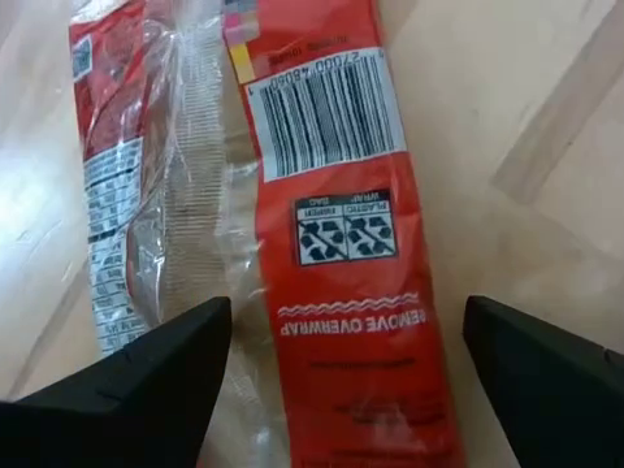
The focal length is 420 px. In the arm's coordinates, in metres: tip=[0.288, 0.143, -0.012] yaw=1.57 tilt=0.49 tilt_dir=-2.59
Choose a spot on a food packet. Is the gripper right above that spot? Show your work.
Food packet: at (337, 195)
Spot straight below the gripper: (353, 311)
Error right in the picture ~ -0.001 m
Error up in the picture ~ 0.028 m
Picture right, in the arm's axes = (cos(yaw), sin(yaw)) = (cos(1.57), sin(1.57)) = (0.001, 1.000)
Picture up, in the arm's axes = (-sin(yaw), cos(yaw)) = (-1.000, 0.001)
Move = error right * picture right + error up * picture up = -0.001 * (0.001, 1.000) + 0.028 * (-1.000, 0.001) = (-0.028, -0.001) m
Target = tip + move = (0.288, 0.143) + (-0.028, -0.001) = (0.260, 0.142) m
Length of the move = sqrt((-0.028)**2 + (-0.001)**2) = 0.028 m
Lined up (within 0.02 m)? 0.028 >= 0.02, so no
